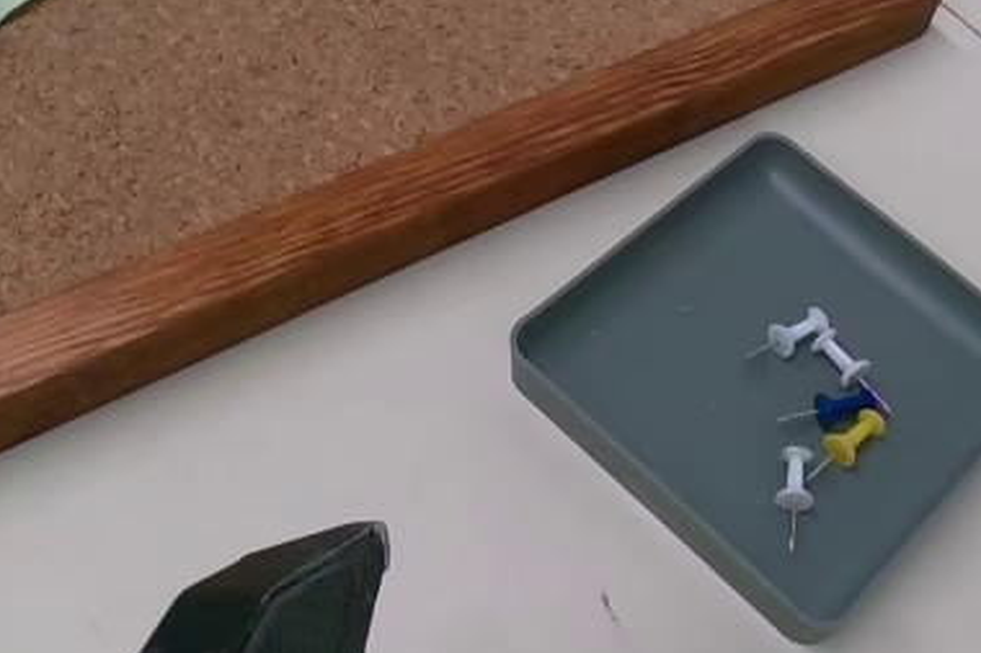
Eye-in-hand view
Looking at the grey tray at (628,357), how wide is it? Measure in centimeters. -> 9.1 centimeters
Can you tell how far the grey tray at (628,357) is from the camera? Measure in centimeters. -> 22.6 centimeters
